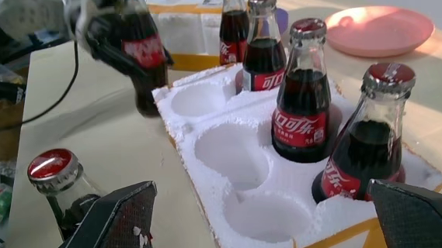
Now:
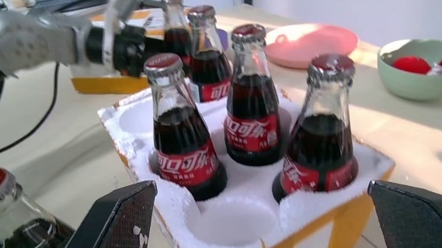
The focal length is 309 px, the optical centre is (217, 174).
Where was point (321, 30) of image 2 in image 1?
[392, 14]
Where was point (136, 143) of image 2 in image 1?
[185, 127]
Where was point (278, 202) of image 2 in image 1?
[316, 203]
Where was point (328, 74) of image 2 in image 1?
[385, 84]
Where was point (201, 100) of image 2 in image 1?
[252, 88]
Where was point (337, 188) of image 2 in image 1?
hidden
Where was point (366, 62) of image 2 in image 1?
[438, 54]
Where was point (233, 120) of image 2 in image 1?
[281, 114]
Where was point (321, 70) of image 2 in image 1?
[377, 80]
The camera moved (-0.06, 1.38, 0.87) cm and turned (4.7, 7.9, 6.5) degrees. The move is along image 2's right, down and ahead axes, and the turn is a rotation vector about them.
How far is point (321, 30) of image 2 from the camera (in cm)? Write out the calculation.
Same point in image 1: (392, 14)
Lens distortion: small
Corrected for the turn = (392, 14) rotated by (-4.7, -7.9, -6.5) degrees = (319, 39)
Shift in y = 39 - 30 = 9 px, too small to triangulate
Estimated depth ~ 64.4 cm
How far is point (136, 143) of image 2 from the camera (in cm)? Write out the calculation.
Same point in image 1: (185, 127)
Lens distortion: small
Corrected for the turn = (185, 127) rotated by (-4.7, -7.9, -6.5) degrees = (138, 158)
Shift in y = 158 - 143 = 15 px
Pixels from centre = 158 - 174 = -16 px
Depth = (focal length * move down - pixels from centre * move ahead) / shift = (309 * 1.38 - (-16) * 0.87) / 15 = (426.42 - (-13.92)) / 15 = 440.34 / 15 = 29.4 cm
